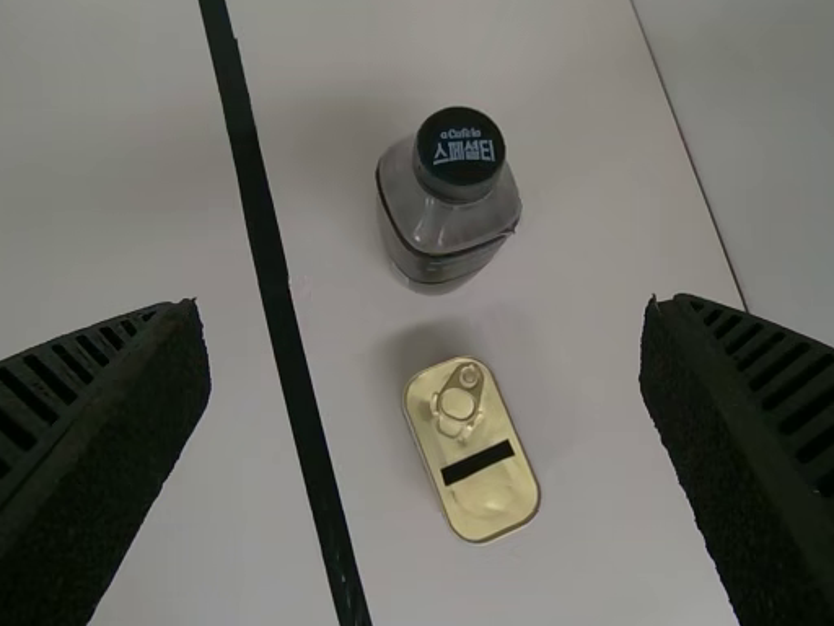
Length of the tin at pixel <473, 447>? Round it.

Measured end to end, the tin at pixel <473, 447> is approximately 10 cm.

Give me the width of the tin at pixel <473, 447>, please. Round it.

Side to side, the width of the tin at pixel <473, 447> is about 6 cm.

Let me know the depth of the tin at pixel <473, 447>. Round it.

The tin at pixel <473, 447> has a depth from the camera of 36 cm.

